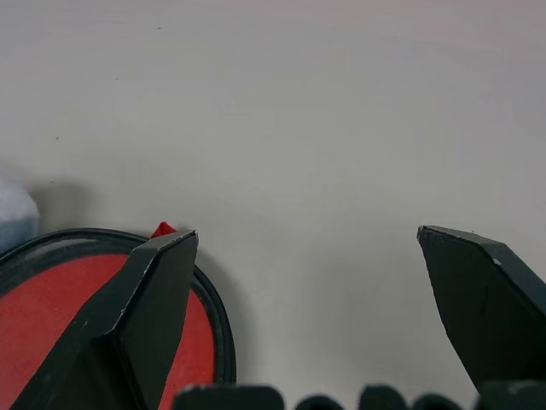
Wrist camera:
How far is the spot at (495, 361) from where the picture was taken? Approx. 6.8 cm.
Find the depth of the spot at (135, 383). Approx. 6.2 cm.
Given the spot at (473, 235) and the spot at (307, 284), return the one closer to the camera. The spot at (473, 235).
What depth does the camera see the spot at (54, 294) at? Approx. 20.3 cm.
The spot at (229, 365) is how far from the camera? Approx. 17.7 cm.
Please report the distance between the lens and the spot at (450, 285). Approx. 8.5 cm.
